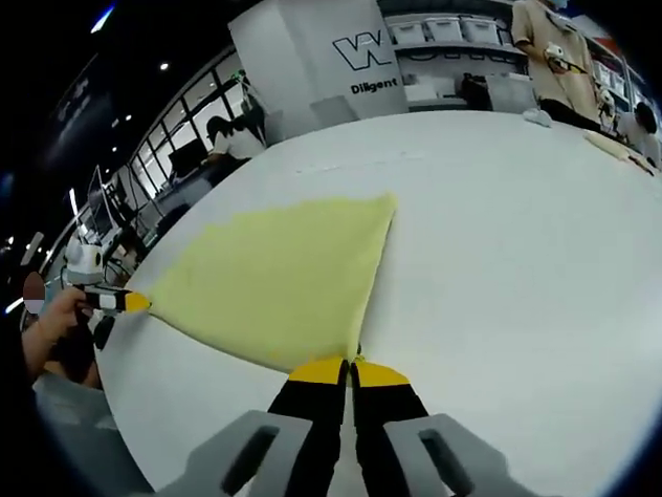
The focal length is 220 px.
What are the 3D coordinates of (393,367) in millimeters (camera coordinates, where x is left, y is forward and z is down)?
(-38, 118, 73)

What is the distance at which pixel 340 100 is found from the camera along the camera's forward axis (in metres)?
1.726

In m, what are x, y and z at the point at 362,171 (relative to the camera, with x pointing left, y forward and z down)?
(-0.054, 0.361, -0.133)

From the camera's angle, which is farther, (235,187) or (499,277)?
(235,187)

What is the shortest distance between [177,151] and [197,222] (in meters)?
2.543

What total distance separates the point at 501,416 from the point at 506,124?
74.3 centimetres

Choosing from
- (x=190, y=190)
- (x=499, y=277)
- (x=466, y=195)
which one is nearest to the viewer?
(x=499, y=277)

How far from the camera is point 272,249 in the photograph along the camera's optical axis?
0.809 feet

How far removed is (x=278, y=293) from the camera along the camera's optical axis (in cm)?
18.5

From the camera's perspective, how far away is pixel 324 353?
0.128 m

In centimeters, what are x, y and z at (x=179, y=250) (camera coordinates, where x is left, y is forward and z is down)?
(33.4, 40.4, -0.1)

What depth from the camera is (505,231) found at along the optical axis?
16.3cm

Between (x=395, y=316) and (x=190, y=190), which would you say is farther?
(x=190, y=190)

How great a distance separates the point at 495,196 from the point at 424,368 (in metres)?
0.215

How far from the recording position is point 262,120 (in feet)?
6.881

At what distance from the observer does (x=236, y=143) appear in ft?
5.558

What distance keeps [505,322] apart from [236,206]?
50.0cm

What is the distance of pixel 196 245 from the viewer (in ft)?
1.180

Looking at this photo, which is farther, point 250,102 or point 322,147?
point 250,102

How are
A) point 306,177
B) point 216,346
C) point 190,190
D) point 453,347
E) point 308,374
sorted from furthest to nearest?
point 190,190 → point 306,177 → point 216,346 → point 453,347 → point 308,374

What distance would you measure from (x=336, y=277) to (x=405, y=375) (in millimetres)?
92

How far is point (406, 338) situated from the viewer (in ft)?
0.425

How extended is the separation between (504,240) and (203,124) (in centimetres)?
448.0
